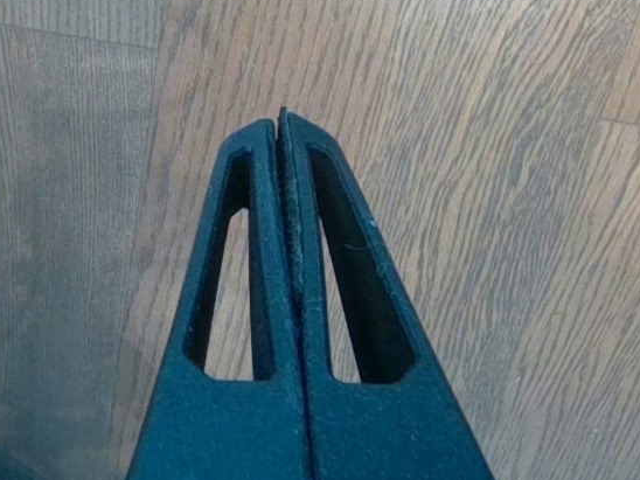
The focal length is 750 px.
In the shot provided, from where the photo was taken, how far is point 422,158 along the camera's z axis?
44.7 centimetres

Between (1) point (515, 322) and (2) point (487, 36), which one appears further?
(1) point (515, 322)

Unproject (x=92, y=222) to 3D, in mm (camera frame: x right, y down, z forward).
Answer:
(-139, -11, 448)

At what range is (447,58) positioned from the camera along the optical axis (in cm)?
42.2

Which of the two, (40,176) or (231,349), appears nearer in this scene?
(40,176)

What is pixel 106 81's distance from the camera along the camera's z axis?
40.9 cm

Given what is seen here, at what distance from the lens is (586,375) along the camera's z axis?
0.531 m

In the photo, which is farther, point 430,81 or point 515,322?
point 515,322

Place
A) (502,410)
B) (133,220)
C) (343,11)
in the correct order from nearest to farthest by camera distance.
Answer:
1. (343,11)
2. (133,220)
3. (502,410)

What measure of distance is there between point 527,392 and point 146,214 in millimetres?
281

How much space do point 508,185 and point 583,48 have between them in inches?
3.42

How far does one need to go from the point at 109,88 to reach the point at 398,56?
164mm

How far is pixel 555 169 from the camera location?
460mm

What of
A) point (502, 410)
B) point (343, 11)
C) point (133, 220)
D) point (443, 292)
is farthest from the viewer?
point (502, 410)

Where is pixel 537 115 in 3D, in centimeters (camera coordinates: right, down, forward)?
(12.2, -7.3, 44.3)

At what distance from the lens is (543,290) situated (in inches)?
19.59

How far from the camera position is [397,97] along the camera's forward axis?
42.9 centimetres

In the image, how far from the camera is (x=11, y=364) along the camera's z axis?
0.489 meters

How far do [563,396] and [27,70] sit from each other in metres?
0.404

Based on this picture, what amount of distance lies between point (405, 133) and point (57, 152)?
203 millimetres

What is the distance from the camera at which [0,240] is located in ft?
1.471

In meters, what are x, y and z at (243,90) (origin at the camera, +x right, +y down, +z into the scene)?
(-0.044, -0.085, 0.419)

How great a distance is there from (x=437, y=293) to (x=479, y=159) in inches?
3.60
